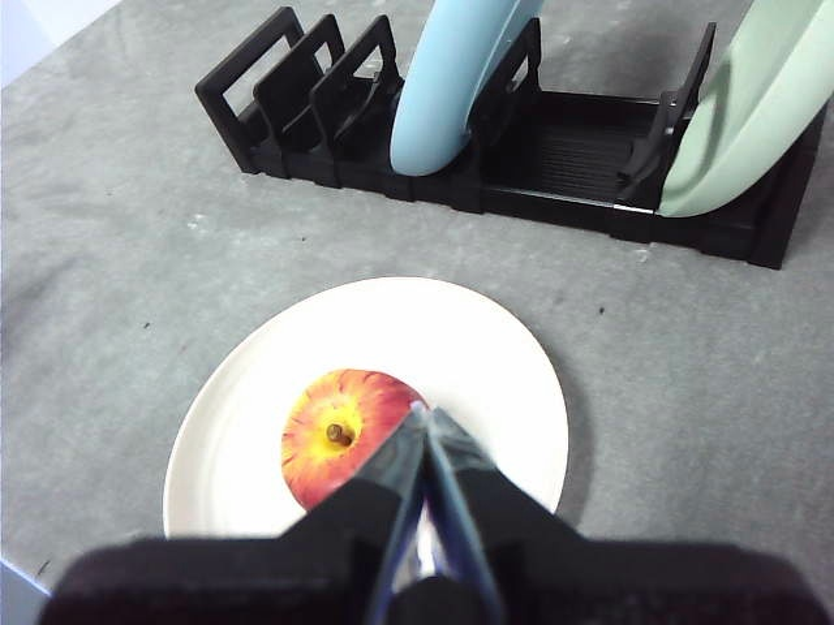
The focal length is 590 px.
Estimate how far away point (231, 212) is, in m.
0.461
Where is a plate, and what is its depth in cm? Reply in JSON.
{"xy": [433, 332], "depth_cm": 33.3}
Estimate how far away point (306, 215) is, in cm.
43.8
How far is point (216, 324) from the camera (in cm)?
39.0
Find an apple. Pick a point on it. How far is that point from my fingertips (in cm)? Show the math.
Where the fingertips would meet: pixel (426, 424), depth ~ 13.4 cm
Apple: pixel (352, 409), depth ~ 24.9 cm
Forward = object depth - fingertip depth = 24.9 - 13.4 = 11.5 cm
Right of the fingertips ~ -3.2 cm
Down from the fingertips ~ 1.6 cm
Distance = sqrt(forward**2 + right**2 + down**2) = sqrt(11.5**2 + (-3.2)**2 + 1.6**2) = 12.0 cm
